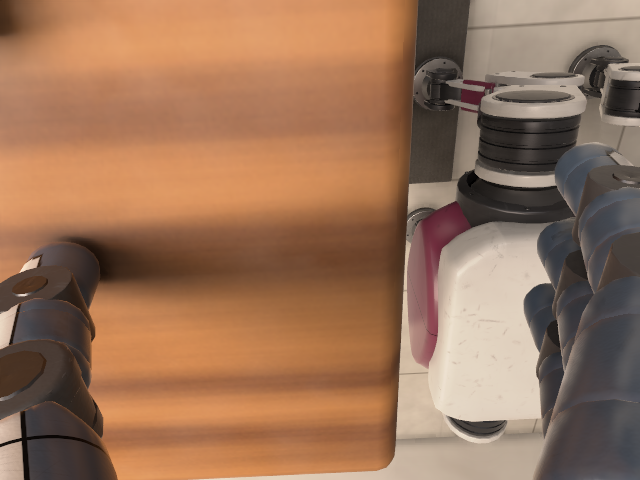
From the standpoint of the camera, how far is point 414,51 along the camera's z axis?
11.6 centimetres

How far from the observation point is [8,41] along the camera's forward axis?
109 millimetres

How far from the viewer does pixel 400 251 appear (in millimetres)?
146

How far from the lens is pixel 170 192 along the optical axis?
5.13 inches

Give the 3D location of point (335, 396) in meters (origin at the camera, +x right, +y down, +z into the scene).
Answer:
(0.006, 0.062, 0.177)

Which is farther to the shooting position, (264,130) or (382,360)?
(382,360)

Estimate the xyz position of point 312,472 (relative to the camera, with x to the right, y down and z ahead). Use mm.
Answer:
(-3, 107, 204)

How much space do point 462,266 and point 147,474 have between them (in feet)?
1.048

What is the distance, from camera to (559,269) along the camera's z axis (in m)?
0.117

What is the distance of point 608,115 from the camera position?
0.637 m

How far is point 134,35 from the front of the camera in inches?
4.28

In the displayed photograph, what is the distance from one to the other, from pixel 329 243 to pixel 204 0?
0.074m

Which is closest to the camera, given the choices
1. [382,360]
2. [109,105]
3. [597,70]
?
[109,105]

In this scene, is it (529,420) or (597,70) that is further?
(529,420)

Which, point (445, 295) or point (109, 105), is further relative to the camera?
point (445, 295)

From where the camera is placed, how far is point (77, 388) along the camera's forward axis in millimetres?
88

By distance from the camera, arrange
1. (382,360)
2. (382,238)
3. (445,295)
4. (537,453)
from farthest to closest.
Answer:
(537,453)
(445,295)
(382,360)
(382,238)

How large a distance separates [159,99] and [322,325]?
9.0cm

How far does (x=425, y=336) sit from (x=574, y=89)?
1.013 ft

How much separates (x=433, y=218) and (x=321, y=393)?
35.3 cm

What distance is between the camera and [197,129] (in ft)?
0.397

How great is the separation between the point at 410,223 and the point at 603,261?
0.939 metres

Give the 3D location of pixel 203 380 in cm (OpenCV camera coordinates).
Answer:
(-4.5, 5.4, 17.1)
